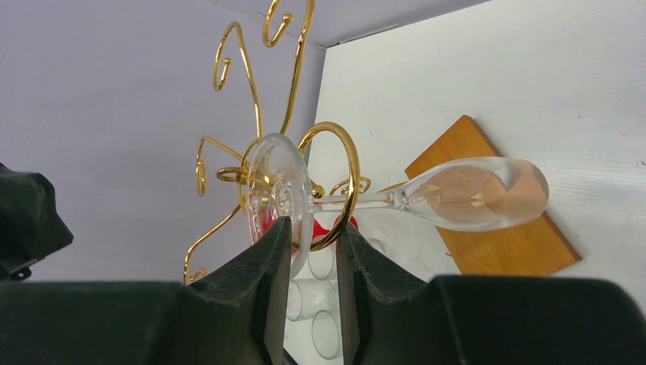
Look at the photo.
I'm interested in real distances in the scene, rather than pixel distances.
[INFO] dist pixel (554, 145) to pixel (335, 332): 36.3 cm.
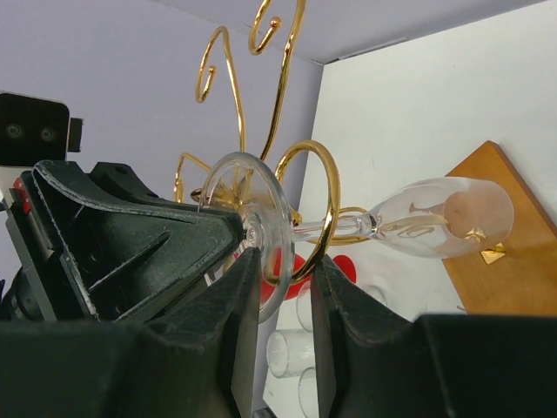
[INFO] dist pixel (10, 217) to pixel (107, 298): 7.0 cm.
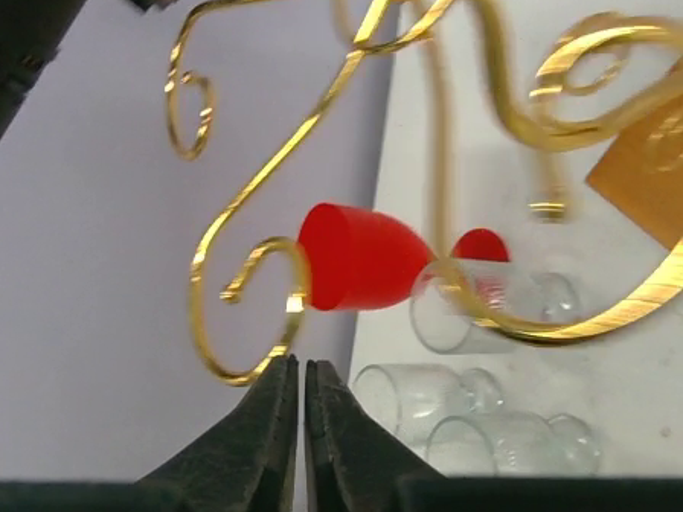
[INFO] dist pixel (429, 44) to pixel (648, 392): 37.5 cm.
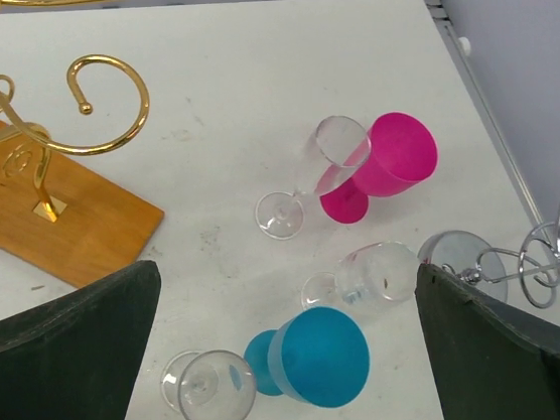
[INFO] dist pixel (160, 359) to pixel (525, 259): 55.7 cm.
